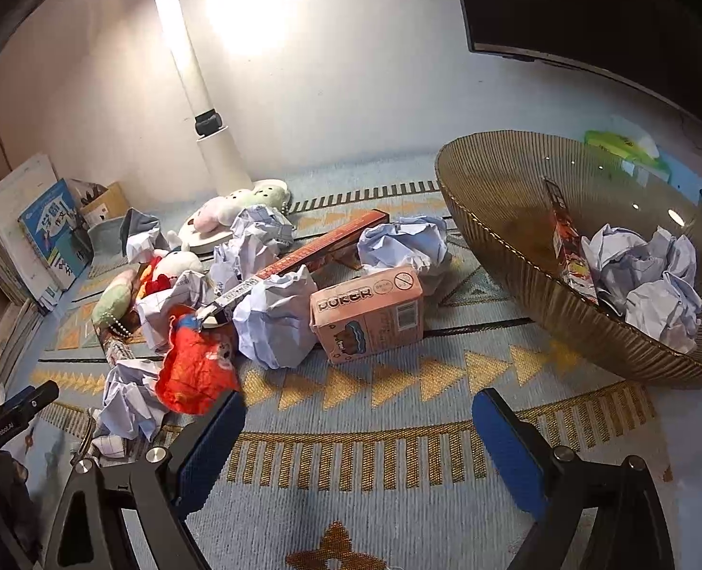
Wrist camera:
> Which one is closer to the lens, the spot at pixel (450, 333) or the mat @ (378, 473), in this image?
the mat @ (378, 473)
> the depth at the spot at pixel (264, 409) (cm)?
about 15.5 cm
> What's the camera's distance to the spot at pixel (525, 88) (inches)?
about 11.8 in
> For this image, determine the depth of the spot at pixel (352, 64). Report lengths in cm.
about 31.3 cm
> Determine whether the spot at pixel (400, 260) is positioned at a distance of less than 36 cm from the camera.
yes
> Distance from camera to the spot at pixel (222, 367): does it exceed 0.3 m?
no
